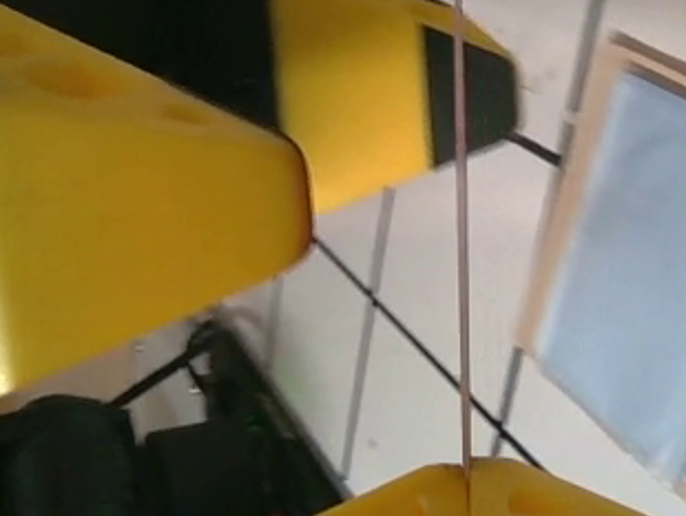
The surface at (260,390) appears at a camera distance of 50.6cm.
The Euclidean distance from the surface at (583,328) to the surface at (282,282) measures 24.5cm.
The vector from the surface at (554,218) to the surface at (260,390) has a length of 27.6cm.
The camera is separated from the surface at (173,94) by 10.7cm.
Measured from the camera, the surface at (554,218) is 26.8cm away.
